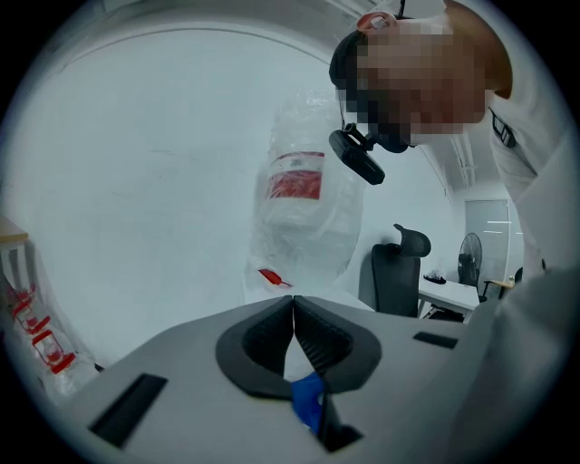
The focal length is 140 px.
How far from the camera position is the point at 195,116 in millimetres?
324

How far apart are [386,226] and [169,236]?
0.99 metres

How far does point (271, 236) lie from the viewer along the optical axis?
10.00 inches

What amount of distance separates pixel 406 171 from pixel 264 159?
1.10 m

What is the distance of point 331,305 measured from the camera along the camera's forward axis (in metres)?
0.09

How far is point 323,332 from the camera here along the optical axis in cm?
6.9

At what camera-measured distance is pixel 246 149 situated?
0.39 m

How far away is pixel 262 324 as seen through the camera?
2.69 inches

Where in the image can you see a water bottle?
[304, 213]

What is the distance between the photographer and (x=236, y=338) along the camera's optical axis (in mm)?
52

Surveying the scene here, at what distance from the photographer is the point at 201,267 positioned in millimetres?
351

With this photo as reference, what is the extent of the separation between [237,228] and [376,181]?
0.36 metres

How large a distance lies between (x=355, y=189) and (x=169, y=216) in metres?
0.48

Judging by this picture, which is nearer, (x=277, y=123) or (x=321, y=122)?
(x=321, y=122)

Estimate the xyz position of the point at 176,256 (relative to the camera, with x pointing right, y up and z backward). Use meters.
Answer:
(-0.331, -0.076, -0.323)

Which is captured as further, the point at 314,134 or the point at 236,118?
the point at 236,118

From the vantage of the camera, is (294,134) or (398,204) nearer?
(294,134)

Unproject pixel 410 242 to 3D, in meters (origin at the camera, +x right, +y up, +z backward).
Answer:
(0.603, -0.064, -0.562)
